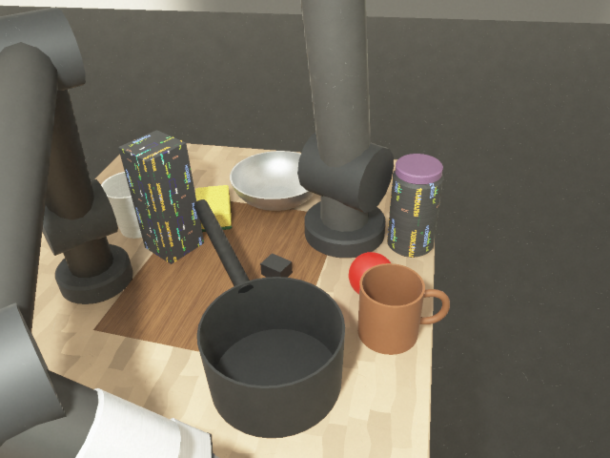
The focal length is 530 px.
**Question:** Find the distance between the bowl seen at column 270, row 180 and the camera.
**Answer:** Roughly 1030 millimeters.

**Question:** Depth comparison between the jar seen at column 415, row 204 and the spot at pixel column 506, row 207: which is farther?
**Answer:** The spot at pixel column 506, row 207.

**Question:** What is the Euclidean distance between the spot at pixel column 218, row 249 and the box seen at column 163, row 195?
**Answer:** Roughly 140 millimeters.

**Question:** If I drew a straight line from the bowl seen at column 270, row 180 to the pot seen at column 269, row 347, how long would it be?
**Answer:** Roughly 414 millimeters.

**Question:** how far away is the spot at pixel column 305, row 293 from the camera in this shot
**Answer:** Roughly 676 millimeters.

